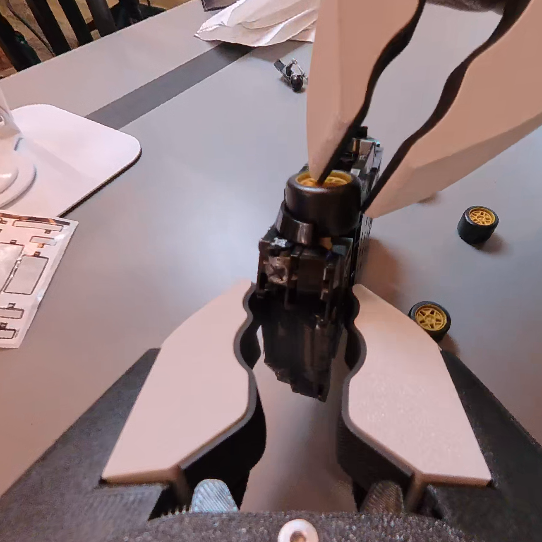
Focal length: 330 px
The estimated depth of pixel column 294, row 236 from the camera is 101 mm.
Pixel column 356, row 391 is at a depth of 75 mm.
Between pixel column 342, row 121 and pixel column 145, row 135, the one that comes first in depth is pixel column 342, row 121.
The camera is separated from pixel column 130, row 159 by 324 mm.
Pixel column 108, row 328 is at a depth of 217 mm.
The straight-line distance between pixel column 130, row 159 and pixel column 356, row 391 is 312 mm.
